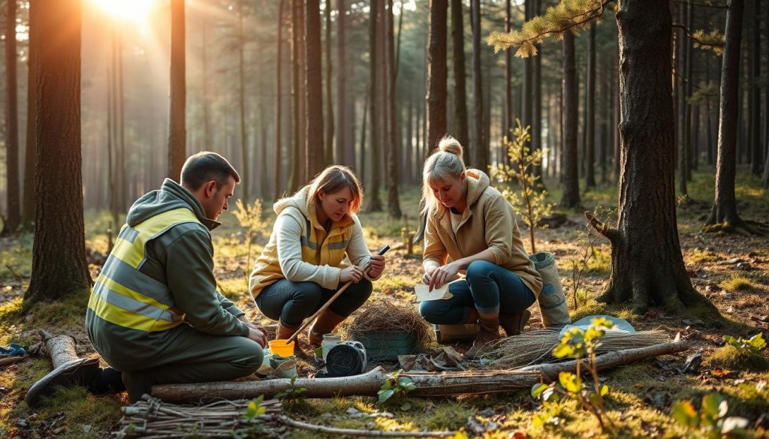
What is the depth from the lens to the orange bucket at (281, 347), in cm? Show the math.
Edges: (268, 347), (294, 347)
Real span parallel to the image plane: about 20.9 cm
Span in pixels = 294 - 268 = 26 px
Focal length: about 600 px
Depth = focal length * real span / span in pixels = 600 * 20.9 / 26 = 482.3 cm
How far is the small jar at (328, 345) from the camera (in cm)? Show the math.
Edges: (340, 336), (322, 357)
Real span parallel to the image plane: about 23.0 cm
Span in pixels = sqrt((340 - 322)^2 + (357 - 336)^2) = 28 px
Depth = focal length * real span / span in pixels = 600 * 23.0 / 28 = 492.9 cm
